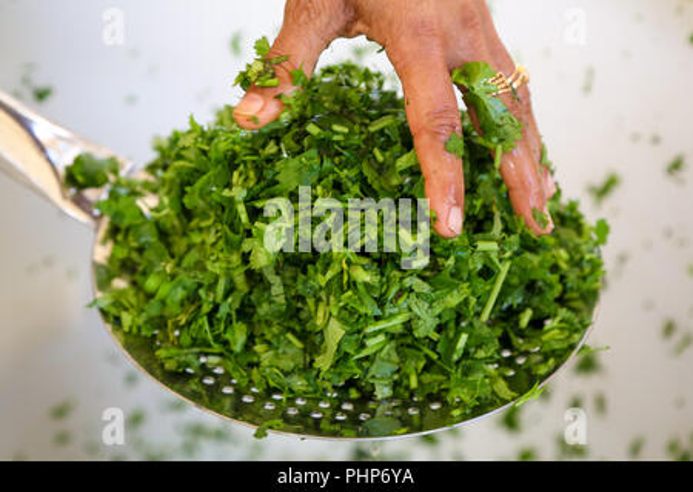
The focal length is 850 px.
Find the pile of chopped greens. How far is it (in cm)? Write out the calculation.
Position in the image: (339, 294)
Edge pixels: (71, 179), (593, 299)
Size in the image = √((593 - 71)² + (299 - 179)²) = 536 px
True size ≈ 22.4 cm
Depth = focal length · true size / size in the image = 850 · 22.4 / 536 = 35.5 cm
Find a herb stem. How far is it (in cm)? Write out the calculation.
Position in the image: (495, 291)
Edge pixels: (482, 322), (508, 262)
Size in the image = √((508 - 482)² + (322 - 262)²) = 65 px
True size ≈ 2.7 cm
Depth = focal length · true size / size in the image = 850 · 2.7 / 65 = 35.3 cm
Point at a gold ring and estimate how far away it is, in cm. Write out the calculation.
Position in the image: (510, 80)
Edge pixels: (496, 86), (528, 73)
Size in the image = √((528 - 496)² + (86 - 73)²) = 35 px
True size ≈ 1.5 cm
Depth = focal length · true size / size in the image = 850 · 1.5 / 35 = 36.4 cm
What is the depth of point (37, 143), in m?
0.400
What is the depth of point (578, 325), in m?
0.374
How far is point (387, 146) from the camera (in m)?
0.353
